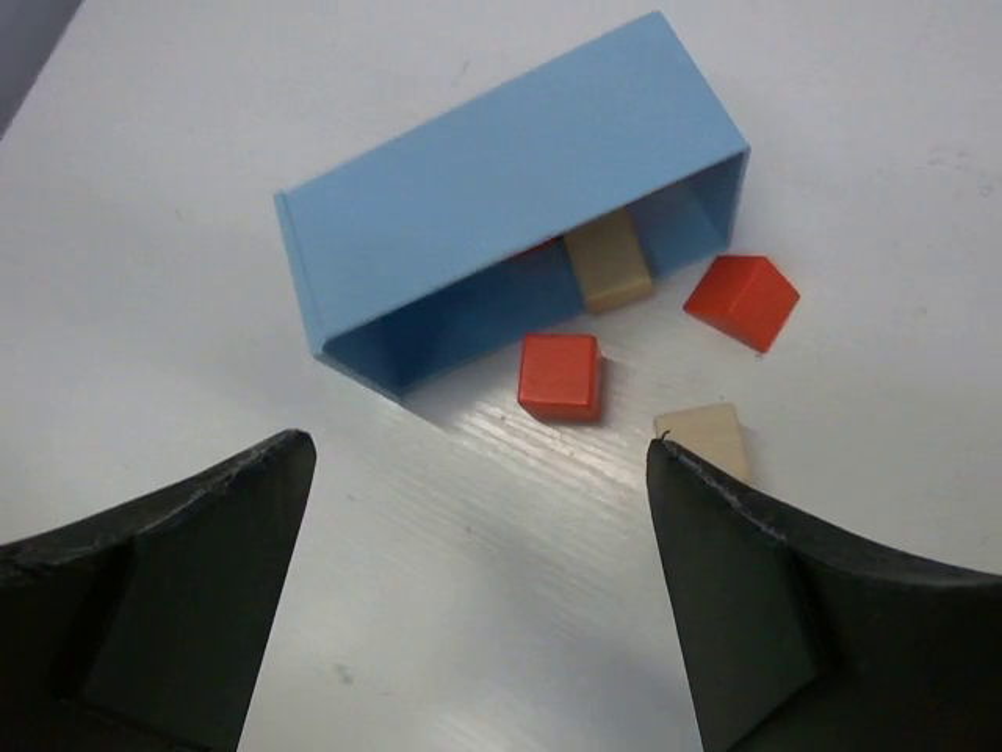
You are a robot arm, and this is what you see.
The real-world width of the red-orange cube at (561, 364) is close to 3cm.
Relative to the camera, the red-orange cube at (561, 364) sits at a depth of 24cm.
